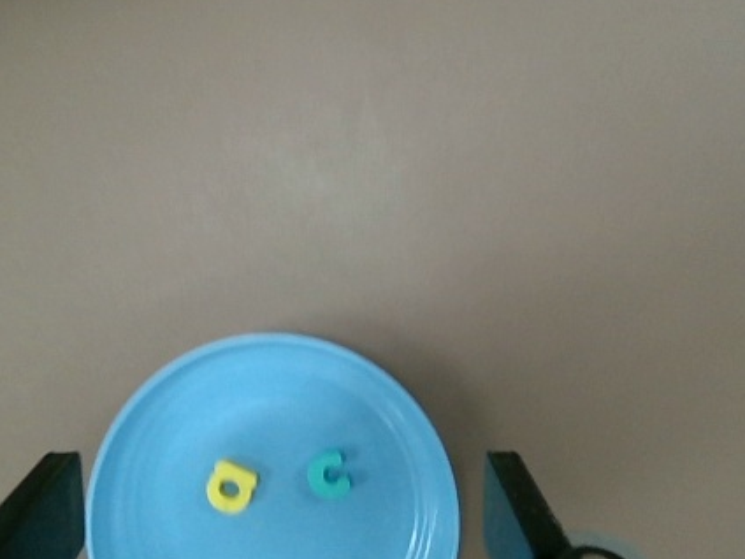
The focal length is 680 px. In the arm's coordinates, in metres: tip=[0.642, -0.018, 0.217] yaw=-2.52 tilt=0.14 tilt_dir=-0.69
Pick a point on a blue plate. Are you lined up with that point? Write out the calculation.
Blue plate: at (262, 403)
Going straight down, the gripper lands at: (324, 342)
Gap right in the image ≈ -0.036 m
Gap up in the image ≈ -0.035 m
Image right, in the arm's axes = (cos(yaw), sin(yaw)) = (cos(-2.52), sin(-2.52)) = (-0.813, -0.582)
Image up, in the arm's axes = (-sin(yaw), cos(yaw)) = (0.582, -0.813)
Move = gap right × image right + gap up × image up = -0.036 × (-0.813, -0.582) + (-0.035) × (0.582, -0.813) = (0.009, 0.049) m
Target = tip + move = (0.642, -0.018) + (0.009, 0.049) = (0.651, 0.031) m
Distance to move = √(0.009² + 0.049²) = 0.050 m
Lined up (within 0.02 m)? 0.050 ≥ 0.02, so no
